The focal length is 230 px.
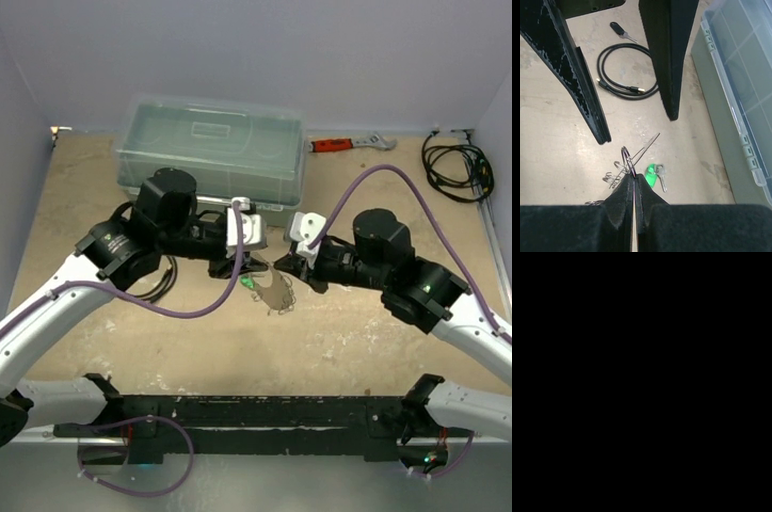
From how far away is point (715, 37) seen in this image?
1.537 feet

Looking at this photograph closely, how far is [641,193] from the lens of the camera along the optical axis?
10.2 cm

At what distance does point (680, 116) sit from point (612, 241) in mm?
467

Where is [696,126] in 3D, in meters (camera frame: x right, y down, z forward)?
(0.110, 0.001, 0.502)

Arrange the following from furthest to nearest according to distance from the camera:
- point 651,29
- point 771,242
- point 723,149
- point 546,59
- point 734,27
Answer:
point 723,149, point 734,27, point 651,29, point 546,59, point 771,242

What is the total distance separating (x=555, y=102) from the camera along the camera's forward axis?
451 mm

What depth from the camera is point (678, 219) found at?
0.108 feet

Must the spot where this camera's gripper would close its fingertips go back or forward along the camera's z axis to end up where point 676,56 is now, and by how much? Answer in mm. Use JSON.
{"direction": "back", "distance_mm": 39}

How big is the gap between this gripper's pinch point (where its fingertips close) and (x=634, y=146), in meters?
0.301

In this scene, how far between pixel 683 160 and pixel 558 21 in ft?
1.313

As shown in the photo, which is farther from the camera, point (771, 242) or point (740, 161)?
point (740, 161)

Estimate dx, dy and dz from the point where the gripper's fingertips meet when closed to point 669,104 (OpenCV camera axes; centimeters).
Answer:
(2.1, -4.0, -1.7)

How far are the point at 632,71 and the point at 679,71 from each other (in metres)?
0.430

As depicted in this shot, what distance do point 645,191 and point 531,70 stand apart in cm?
46.3

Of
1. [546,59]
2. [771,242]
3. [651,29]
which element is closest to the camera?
[771,242]

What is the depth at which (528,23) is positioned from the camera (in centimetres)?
8.4

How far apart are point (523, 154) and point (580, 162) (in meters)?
0.099

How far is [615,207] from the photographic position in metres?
0.083

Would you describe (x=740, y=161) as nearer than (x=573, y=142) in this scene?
Yes

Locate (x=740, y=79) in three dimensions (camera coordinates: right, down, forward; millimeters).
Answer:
(164, -81, 405)

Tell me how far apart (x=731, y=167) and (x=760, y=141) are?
0.095m

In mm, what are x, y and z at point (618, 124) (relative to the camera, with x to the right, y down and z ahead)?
(-55, -3, 461)

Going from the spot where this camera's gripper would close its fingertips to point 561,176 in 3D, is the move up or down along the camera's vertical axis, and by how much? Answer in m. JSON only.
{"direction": "down", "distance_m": 0.059}

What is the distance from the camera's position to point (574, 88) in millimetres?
104

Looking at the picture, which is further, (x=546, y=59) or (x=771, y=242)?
(x=546, y=59)

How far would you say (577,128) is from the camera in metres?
0.437

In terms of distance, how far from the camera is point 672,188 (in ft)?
1.400
